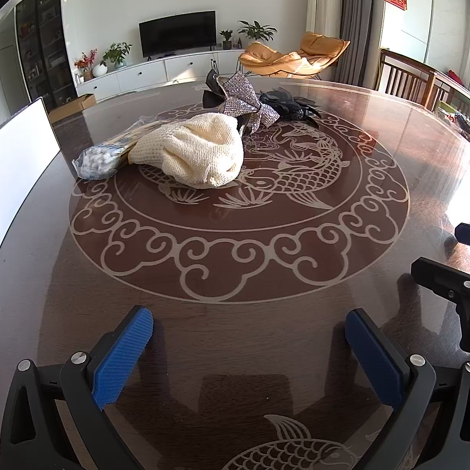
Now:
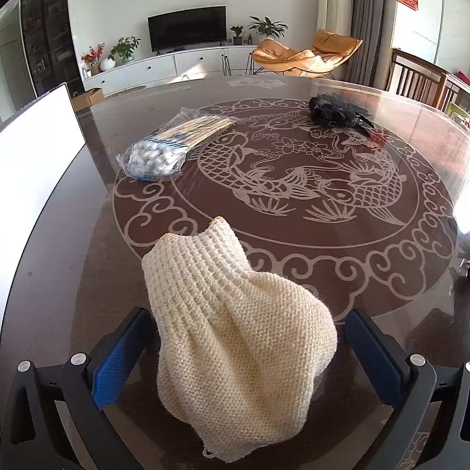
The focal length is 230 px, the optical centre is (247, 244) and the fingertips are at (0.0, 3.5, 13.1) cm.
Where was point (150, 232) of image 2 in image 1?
[88, 223]
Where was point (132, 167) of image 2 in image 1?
[83, 169]
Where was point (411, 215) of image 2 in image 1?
[344, 199]
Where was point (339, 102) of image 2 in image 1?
[287, 96]
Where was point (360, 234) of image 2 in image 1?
[271, 218]
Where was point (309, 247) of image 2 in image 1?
[210, 231]
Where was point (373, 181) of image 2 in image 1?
[305, 168]
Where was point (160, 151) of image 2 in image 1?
[102, 154]
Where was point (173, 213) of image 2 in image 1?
[108, 206]
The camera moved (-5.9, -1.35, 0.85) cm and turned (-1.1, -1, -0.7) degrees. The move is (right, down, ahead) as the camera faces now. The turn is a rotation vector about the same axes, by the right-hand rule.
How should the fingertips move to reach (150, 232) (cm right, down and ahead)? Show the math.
Same point in image 1: (88, 223)
Lens distortion: too large to triangulate
Estimated depth ≈ 14.5 cm
Right of the camera ≈ -6.5 cm
Down from the camera ≈ -0.8 cm
From the fingertips = (right, down, depth) - fingertips = (-6.5, -0.8, 14.5) - (0.0, 3.5, 13.1) = (-6.5, -4.3, 1.4) cm
Would closing now pinch that exact spot? no
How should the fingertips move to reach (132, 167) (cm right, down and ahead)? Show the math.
Same point in image 1: (83, 169)
Lens distortion: too large to triangulate
Estimated depth ≈ 16.2 cm
Right of the camera ≈ -9.3 cm
Down from the camera ≈ -6.3 cm
From the fingertips = (right, down, depth) - fingertips = (-9.3, -6.3, 16.2) - (0.0, 3.5, 13.1) = (-9.3, -9.8, 3.1) cm
Would closing now pinch that exact spot? no
